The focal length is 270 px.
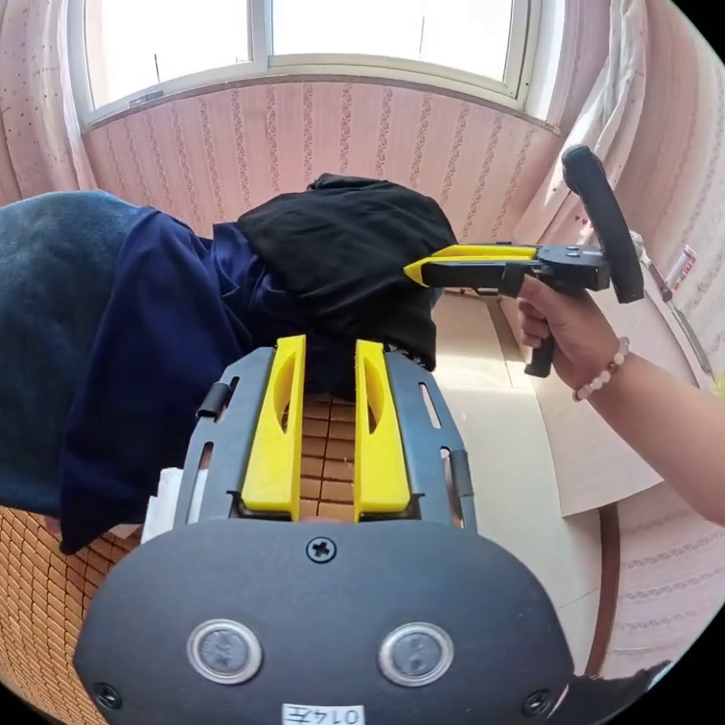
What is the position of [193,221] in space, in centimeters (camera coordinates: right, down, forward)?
(-66.9, -55.9, 84.1)

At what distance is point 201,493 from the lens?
58 millimetres

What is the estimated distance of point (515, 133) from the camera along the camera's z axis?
51.8cm

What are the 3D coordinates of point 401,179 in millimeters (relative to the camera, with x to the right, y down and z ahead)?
(130, -545, 695)

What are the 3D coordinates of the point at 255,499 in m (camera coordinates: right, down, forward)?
(-0.026, 0.035, 0.060)

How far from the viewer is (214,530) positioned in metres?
0.046

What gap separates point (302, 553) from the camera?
0.046 metres

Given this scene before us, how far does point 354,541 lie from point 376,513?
0.015 meters

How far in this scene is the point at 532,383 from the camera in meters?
0.871

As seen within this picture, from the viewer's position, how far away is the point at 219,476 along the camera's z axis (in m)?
0.062

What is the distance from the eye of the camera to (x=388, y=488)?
6.6 cm

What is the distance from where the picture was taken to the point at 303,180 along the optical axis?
0.720 metres

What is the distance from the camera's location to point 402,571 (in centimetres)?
4.5
